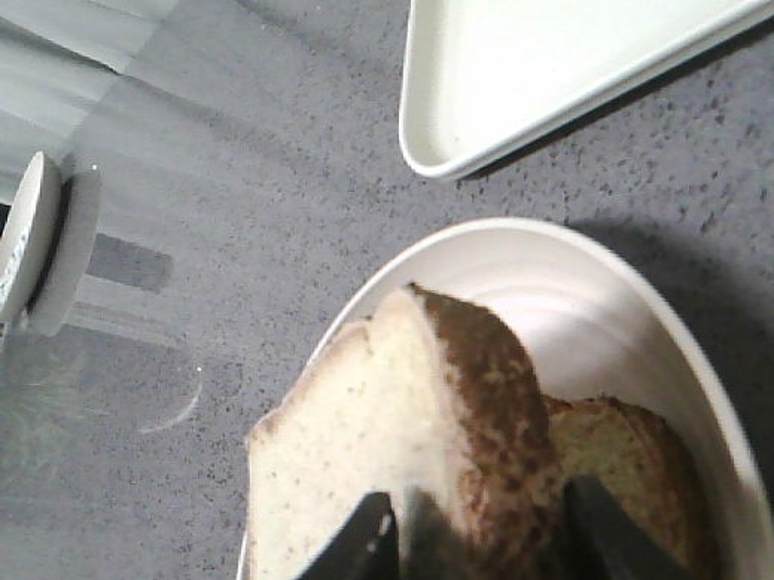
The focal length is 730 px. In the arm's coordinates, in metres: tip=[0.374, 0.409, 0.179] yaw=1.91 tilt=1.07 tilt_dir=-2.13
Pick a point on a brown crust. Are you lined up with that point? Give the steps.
Brown crust: pixel (491, 448)
Spot straight below the gripper: (490, 540)
Offset right in the image ≈ 0.012 m
Offset up in the image ≈ 0.012 m
Image right, in the arm's axes = (cos(yaw), sin(yaw)) = (cos(1.91), sin(1.91)) = (-0.333, 0.943)
Image up, in the arm's axes = (-sin(yaw), cos(yaw)) = (-0.943, -0.333)
Move = offset right * image right + offset up * image up = 0.012 * (-0.333, 0.943) + 0.012 * (-0.943, -0.333) = (-0.015, 0.007) m
New position = tip + move = (0.374, 0.409) + (-0.015, 0.007) = (0.359, 0.416) m
Distance to move = sqrt((-0.015)^2 + 0.007^2) = 0.017 m
Lined up (within 0.02 m)? 0.017 < 0.02, so yes
